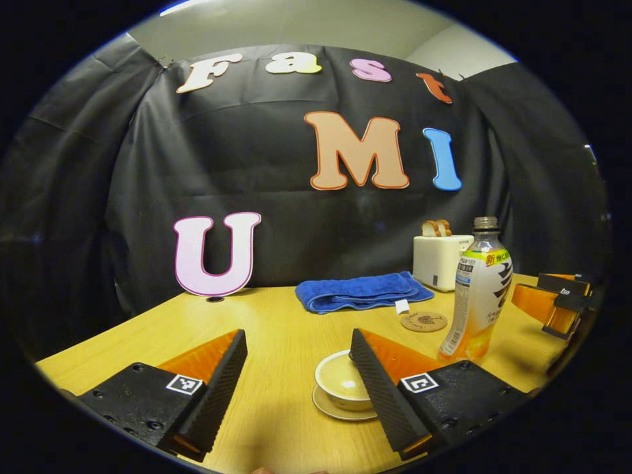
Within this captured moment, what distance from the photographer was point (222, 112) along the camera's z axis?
625mm

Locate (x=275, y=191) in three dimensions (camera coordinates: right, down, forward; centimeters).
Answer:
(-13.6, -17.5, 69.1)

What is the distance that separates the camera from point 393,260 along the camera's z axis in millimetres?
768

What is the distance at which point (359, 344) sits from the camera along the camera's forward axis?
124 millimetres

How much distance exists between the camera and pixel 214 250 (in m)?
0.68

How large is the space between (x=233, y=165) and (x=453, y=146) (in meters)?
0.96

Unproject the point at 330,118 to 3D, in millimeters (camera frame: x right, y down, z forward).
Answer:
(61, -496, 662)

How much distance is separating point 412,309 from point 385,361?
40.2 cm

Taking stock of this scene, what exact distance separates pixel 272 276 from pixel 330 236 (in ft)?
0.85

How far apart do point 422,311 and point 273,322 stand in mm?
329

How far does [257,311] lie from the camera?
0.46 meters

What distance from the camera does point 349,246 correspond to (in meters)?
0.74

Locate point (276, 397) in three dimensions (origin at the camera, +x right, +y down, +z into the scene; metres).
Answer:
(-0.037, 0.194, 0.158)

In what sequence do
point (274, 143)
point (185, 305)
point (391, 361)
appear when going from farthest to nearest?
point (274, 143) > point (185, 305) > point (391, 361)

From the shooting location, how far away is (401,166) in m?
0.73

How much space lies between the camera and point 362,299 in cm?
48.0

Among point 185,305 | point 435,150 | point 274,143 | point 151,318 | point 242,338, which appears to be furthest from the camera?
point 435,150

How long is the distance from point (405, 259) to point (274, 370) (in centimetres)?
69.6

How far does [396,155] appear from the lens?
0.72 m

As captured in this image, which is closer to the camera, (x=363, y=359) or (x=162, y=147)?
(x=363, y=359)

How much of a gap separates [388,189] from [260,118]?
22.27 inches

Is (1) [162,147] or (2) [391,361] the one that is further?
(1) [162,147]

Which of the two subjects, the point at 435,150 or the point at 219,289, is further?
the point at 435,150
